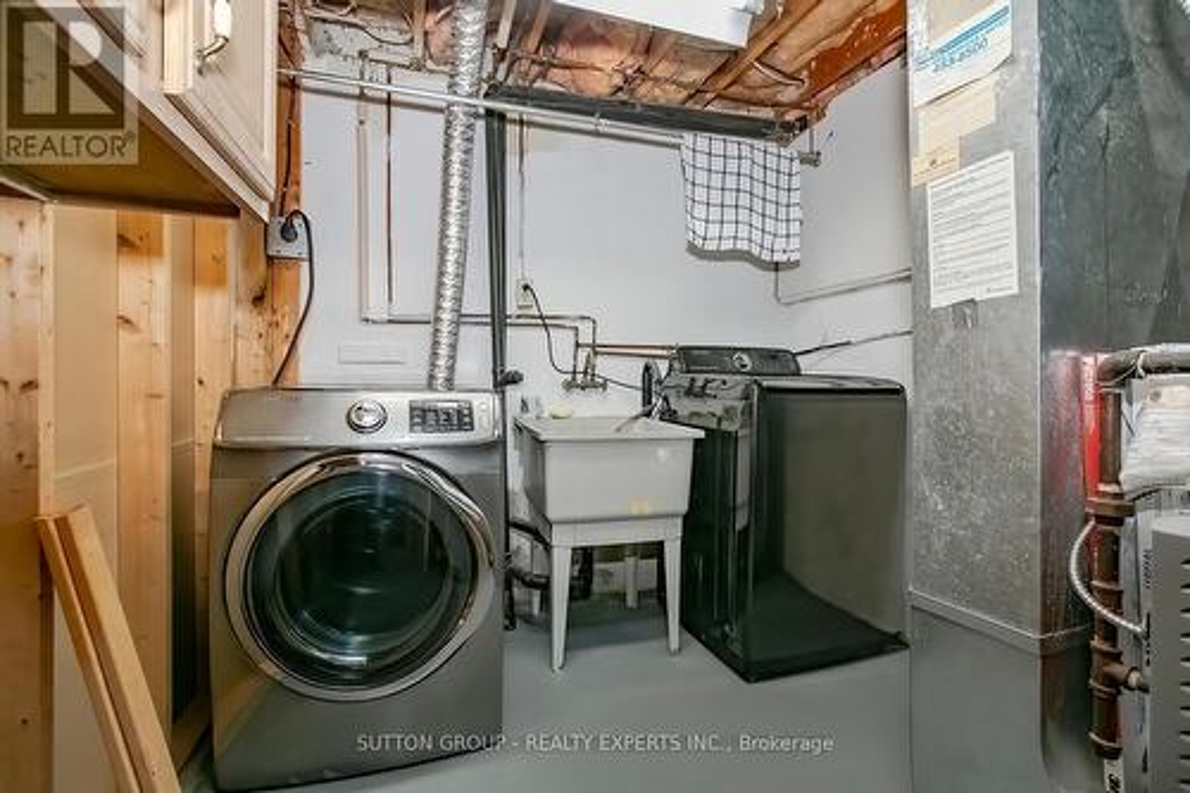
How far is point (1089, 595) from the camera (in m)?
0.974
